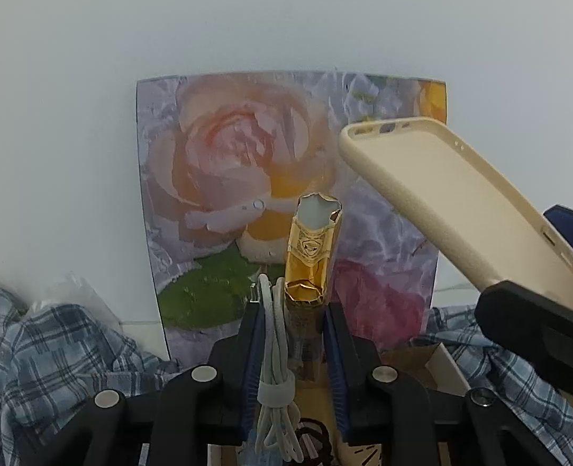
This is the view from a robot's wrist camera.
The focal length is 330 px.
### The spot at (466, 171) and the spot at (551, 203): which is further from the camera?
the spot at (551, 203)

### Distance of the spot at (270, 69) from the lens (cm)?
27.0 centimetres

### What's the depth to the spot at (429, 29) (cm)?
26.7 centimetres

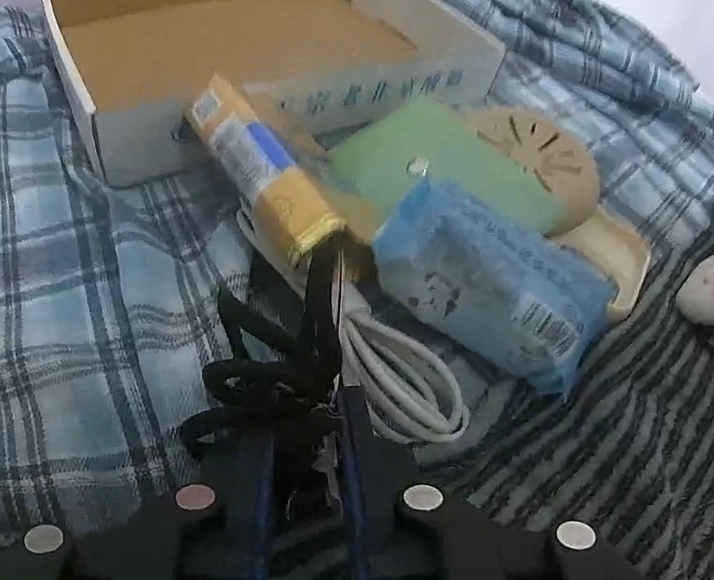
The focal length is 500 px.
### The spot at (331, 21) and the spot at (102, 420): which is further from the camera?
the spot at (331, 21)

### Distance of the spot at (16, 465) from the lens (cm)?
11.4 centimetres

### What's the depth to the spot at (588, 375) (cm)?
16.5 centimetres

